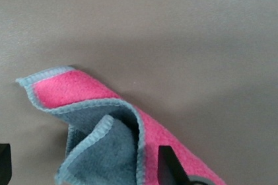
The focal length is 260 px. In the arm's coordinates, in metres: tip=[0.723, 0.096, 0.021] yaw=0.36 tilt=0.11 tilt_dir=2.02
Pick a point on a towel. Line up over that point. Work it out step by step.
Towel: pixel (111, 146)
Where the gripper would land: (87, 151)
Offset right in the picture ≈ 0.016 m
Offset up in the picture ≈ 0.006 m
Picture right, in the arm's axes = (cos(yaw), sin(yaw)) = (cos(0.36), sin(0.36)) = (0.936, 0.352)
Picture up, in the arm's axes = (-sin(yaw), cos(yaw)) = (-0.352, 0.936)
Move = offset right × picture right + offset up × picture up = 0.016 × (0.936, 0.352) + 0.006 × (-0.352, 0.936) = (0.013, 0.011) m
Target = tip + move = (0.723, 0.096) + (0.013, 0.011) = (0.736, 0.107) m
Length of the move = √(0.013² + 0.011²) = 0.017 m
Already lined up (within 0.02 m)? 0.017 < 0.02, so yes
